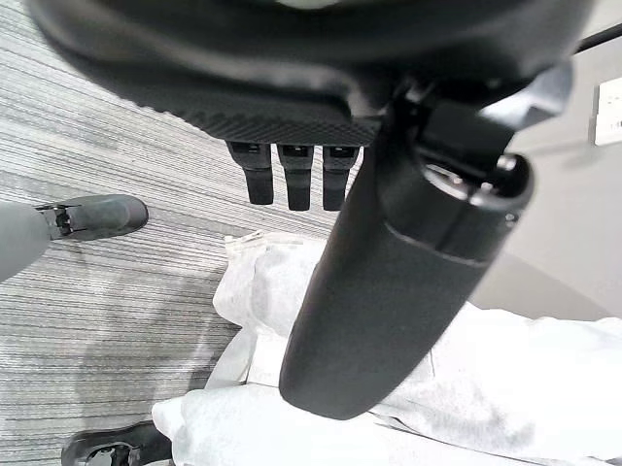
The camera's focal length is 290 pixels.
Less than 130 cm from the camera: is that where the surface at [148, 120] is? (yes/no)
yes

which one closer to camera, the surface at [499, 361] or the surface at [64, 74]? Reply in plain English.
Closer: the surface at [499, 361]

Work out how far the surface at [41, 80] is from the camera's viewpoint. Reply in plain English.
Maybe 48.2 cm.

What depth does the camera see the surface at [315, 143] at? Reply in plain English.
8.0 cm, roughly.

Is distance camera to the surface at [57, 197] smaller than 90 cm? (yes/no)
yes

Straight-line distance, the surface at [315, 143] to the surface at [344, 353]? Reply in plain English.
Around 5.4 cm.

